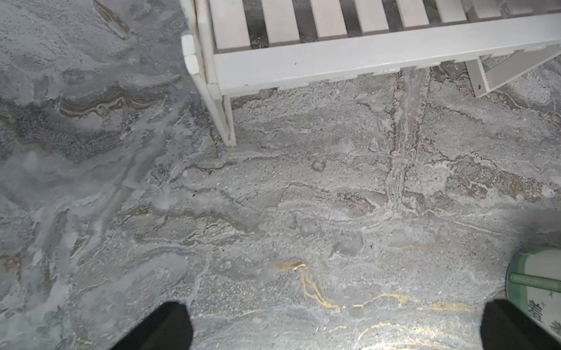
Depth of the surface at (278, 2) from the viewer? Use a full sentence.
The distance between the lens and the surface at (278, 2) is 200 mm.
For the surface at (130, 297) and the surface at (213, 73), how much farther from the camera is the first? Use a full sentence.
Along the depth axis, the surface at (130, 297) lies beyond the surface at (213, 73) by 127 mm.
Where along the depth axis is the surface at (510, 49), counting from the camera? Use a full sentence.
The depth of the surface at (510, 49) is 195 mm.
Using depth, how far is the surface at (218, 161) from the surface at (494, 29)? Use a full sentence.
A string stretched from the surface at (218, 161) to the surface at (494, 29) would measure 253 mm.
